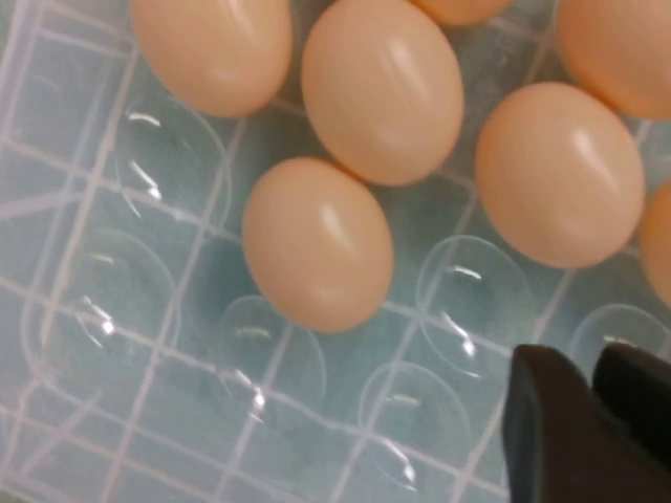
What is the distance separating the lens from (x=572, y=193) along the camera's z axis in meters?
0.154

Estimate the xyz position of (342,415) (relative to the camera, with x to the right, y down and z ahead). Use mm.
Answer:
(4, 51, 210)

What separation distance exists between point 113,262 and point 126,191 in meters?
0.024

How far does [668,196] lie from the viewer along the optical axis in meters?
0.173

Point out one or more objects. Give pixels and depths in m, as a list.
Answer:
- box [114,347]: 0.214 m

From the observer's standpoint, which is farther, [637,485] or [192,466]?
[192,466]

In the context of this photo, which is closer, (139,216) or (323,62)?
(323,62)

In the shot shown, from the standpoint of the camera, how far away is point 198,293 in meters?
0.207

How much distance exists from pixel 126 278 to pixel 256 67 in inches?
3.43

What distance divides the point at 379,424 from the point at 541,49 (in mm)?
126

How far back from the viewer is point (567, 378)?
0.098m

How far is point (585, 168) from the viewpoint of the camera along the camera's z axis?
0.155m

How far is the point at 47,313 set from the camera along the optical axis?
8.44 inches

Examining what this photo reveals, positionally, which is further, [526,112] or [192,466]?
[192,466]

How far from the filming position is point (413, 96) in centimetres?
15.3

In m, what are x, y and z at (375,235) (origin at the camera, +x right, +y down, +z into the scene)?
(0.013, -0.007, 0.171)

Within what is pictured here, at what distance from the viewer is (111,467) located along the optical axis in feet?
0.714

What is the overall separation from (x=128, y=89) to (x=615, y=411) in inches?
6.49
